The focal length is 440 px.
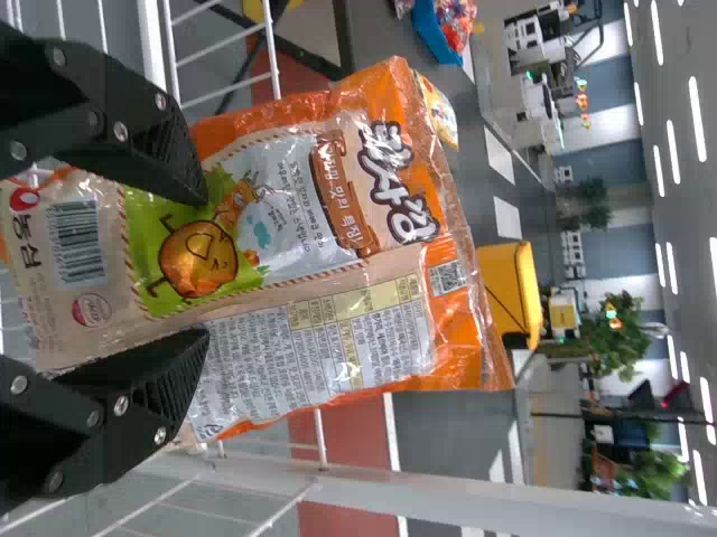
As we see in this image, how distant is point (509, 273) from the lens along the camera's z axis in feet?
9.971

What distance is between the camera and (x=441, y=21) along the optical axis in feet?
4.381

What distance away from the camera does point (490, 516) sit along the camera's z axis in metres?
0.208

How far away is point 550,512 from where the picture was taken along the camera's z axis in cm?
19.4

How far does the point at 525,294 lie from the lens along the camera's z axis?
301.3 cm

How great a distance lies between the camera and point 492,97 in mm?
5695

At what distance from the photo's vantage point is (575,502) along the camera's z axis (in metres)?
0.192

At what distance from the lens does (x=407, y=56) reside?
124.7 centimetres

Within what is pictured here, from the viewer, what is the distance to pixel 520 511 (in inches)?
7.91

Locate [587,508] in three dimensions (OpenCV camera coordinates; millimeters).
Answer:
(96, 104, 186)
